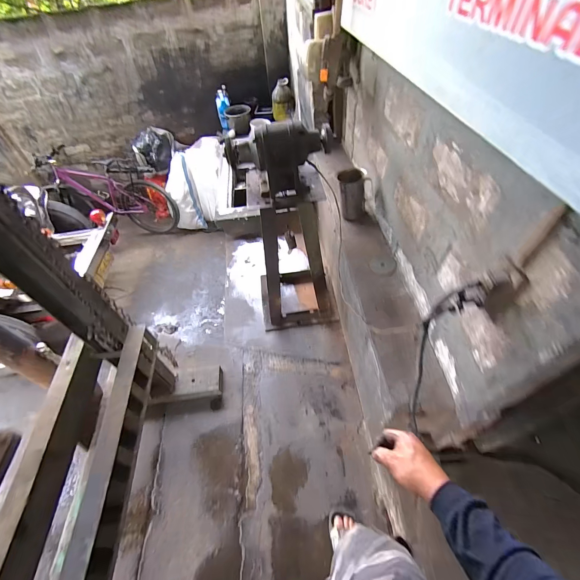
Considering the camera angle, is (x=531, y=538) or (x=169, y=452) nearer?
(x=531, y=538)

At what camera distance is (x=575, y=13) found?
0.379 meters

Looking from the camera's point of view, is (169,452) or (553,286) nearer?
(553,286)

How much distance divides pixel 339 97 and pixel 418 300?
1.288 m

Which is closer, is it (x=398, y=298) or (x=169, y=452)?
(x=398, y=298)

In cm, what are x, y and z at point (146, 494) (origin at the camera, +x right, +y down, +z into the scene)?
(-58.9, 84.0, 122.6)

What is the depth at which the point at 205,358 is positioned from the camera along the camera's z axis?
1566mm

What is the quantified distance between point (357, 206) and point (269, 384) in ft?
3.074

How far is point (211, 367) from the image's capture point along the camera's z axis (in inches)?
59.37

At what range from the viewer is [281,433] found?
1.324 m

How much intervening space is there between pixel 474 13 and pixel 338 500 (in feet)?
4.812

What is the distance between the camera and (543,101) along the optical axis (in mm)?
432

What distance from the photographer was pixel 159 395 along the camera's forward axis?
140.5 centimetres

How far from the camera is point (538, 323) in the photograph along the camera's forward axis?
1.779ft

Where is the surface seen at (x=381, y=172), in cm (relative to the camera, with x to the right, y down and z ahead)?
(38.4, -49.2, 125.4)

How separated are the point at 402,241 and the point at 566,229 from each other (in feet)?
2.146

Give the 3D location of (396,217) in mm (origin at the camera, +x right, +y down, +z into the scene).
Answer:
(411, -279, 1157)

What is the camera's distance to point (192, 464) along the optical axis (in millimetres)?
1297

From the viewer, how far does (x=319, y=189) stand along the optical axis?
1.199m

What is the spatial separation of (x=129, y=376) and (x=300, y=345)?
32.71 inches

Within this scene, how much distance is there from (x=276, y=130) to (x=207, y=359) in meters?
1.123

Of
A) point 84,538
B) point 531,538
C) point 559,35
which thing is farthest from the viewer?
point 531,538

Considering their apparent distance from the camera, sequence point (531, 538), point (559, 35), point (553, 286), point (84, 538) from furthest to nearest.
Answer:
1. point (531, 538)
2. point (84, 538)
3. point (553, 286)
4. point (559, 35)
